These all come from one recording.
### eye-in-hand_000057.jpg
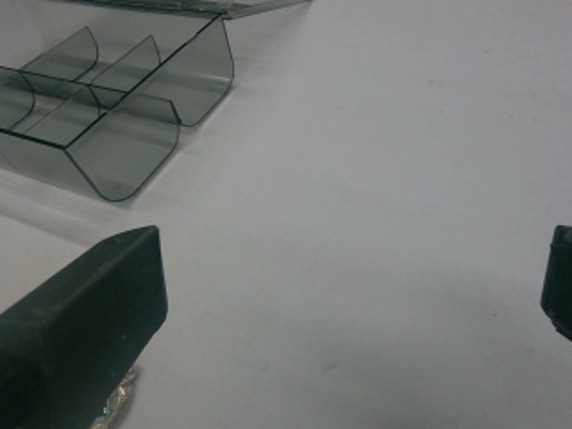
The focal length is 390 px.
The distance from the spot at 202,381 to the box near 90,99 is 18.5 cm.
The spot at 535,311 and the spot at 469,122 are 11.1 cm apart.
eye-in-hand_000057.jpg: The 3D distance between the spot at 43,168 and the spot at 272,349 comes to 14.0 cm.
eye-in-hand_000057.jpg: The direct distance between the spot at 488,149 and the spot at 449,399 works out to 12.7 cm.
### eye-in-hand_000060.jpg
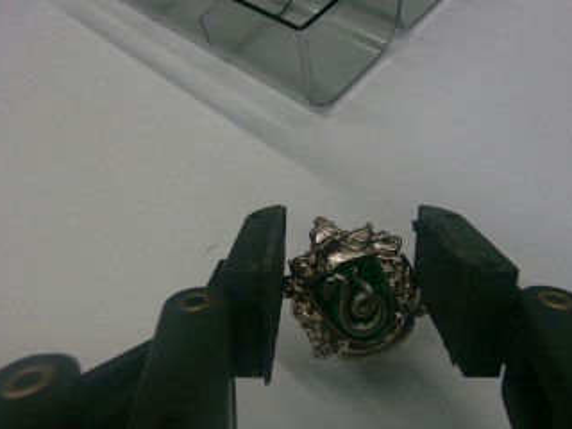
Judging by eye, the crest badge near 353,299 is 8.6 cm from the camera.
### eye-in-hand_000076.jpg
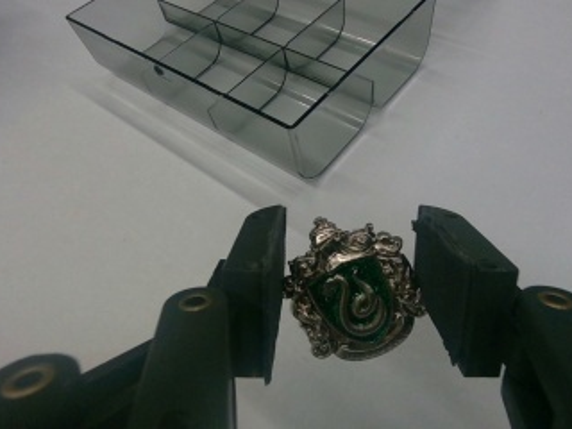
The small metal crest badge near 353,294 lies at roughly 9.1 cm from the camera.
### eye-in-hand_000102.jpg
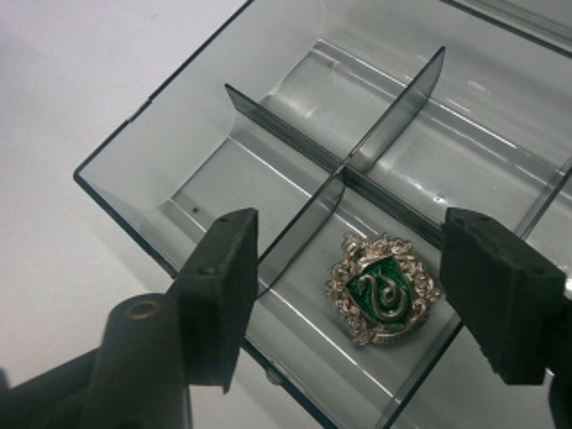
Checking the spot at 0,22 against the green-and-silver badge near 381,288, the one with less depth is the green-and-silver badge near 381,288.
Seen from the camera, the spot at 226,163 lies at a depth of 16.8 cm.
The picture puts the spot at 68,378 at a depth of 6.1 cm.
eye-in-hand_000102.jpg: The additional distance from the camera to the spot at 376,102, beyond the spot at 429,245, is 3.1 cm.
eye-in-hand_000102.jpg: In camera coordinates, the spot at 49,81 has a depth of 21.4 cm.
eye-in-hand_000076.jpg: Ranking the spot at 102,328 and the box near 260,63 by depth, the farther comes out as the box near 260,63.
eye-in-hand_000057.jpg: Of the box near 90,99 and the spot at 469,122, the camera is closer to the spot at 469,122.
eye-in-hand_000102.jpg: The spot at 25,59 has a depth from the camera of 22.4 cm.
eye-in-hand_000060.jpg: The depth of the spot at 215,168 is 16.2 cm.
